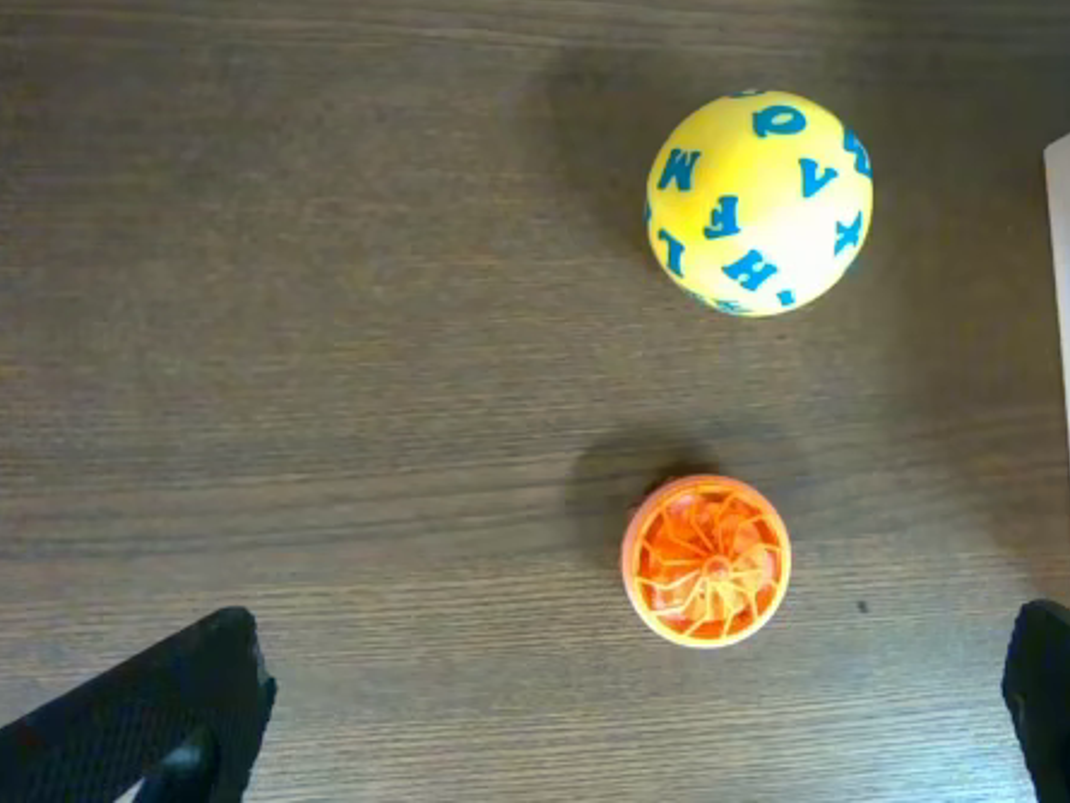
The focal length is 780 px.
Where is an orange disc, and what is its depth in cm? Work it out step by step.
Location: (703, 549)
Opposite edges: (705, 477), (705, 647)
Apparent size = 647 − 477 = 170 px
Real size ≈ 5.1 cm
Depth = focal length × real size / apparent size = 780 × 5.1 / 170 = 23.4 cm
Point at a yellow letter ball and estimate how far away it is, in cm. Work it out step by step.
Location: (763, 167)
Opposite edges: (648, 203), (871, 203)
Apparent size = 871 − 648 = 223 px
Real size ≈ 6.2 cm
Depth = focal length × real size / apparent size = 780 × 6.2 / 223 = 21.7 cm
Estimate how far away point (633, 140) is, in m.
0.267
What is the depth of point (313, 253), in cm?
25.2
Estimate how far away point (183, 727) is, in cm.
7.9
